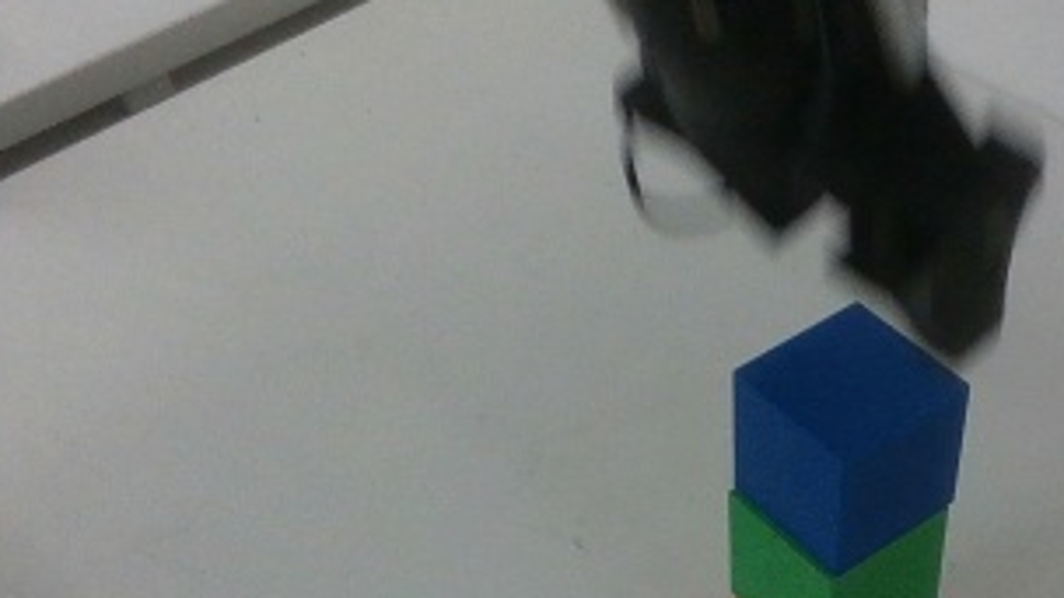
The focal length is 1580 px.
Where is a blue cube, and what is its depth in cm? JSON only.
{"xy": [845, 400], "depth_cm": 45.0}
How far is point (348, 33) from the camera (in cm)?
85.6
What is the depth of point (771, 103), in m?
0.36
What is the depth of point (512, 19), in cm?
86.0
